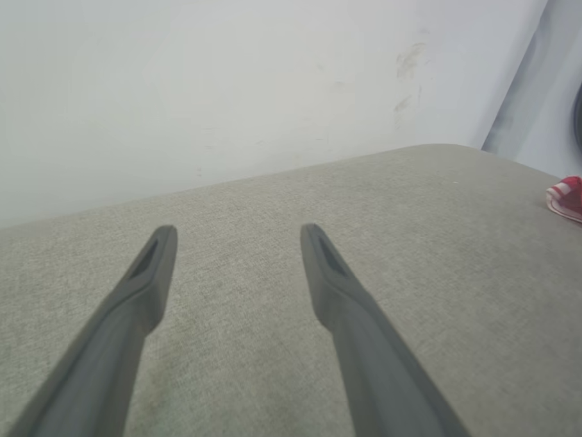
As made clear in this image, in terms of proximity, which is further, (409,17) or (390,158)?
(409,17)

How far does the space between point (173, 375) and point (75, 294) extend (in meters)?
0.09

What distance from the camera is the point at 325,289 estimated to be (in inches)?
3.27

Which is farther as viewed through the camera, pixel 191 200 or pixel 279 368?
pixel 191 200

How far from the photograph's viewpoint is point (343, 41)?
537 millimetres

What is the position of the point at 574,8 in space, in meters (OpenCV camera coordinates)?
(0.761, -0.562, 0.878)

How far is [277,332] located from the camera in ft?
0.57

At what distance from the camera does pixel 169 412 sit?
132mm

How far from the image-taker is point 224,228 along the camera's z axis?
0.829 ft

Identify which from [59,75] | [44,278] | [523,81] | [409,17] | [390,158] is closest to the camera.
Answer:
[44,278]

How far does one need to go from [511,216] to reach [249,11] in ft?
1.31

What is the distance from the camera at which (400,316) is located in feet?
0.65

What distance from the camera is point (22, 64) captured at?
295 mm

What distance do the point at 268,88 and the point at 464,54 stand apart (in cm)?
54.7

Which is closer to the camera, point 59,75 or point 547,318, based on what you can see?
point 547,318

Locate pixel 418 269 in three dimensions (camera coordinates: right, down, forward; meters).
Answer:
(0.090, 0.036, 0.240)

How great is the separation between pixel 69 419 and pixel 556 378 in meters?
0.23

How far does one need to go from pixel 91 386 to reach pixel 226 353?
0.369ft

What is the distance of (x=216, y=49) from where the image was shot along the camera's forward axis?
1.361 feet

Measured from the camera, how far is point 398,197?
339 mm

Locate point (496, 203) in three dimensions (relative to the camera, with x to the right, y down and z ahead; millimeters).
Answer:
(213, -16, 354)

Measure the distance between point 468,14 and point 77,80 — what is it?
2.567 ft

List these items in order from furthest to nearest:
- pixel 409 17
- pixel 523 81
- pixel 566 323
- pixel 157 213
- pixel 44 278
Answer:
pixel 523 81
pixel 409 17
pixel 157 213
pixel 566 323
pixel 44 278
